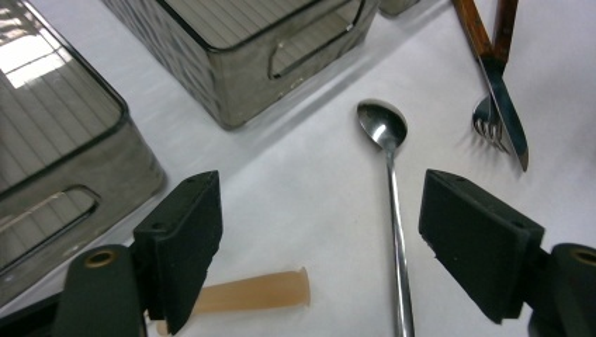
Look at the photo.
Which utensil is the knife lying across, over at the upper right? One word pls Fork
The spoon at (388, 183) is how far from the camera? 209 mm
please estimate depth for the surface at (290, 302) 165 mm
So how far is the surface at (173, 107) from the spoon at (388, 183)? 159 mm
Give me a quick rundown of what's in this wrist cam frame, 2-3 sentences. Two dark gripper fingers come in from the left and right over a white surface, with a long-handled metal spoon and a tan tapered object lying on it. Translucent grey bins with ribbed bottoms sit at the left and top. A knife and a fork with brown handles are at the upper right.
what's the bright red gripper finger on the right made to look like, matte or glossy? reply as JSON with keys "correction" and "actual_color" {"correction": "the gripper finger on the right isn't bright red", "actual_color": "black"}
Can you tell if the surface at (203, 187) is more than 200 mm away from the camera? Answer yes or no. no
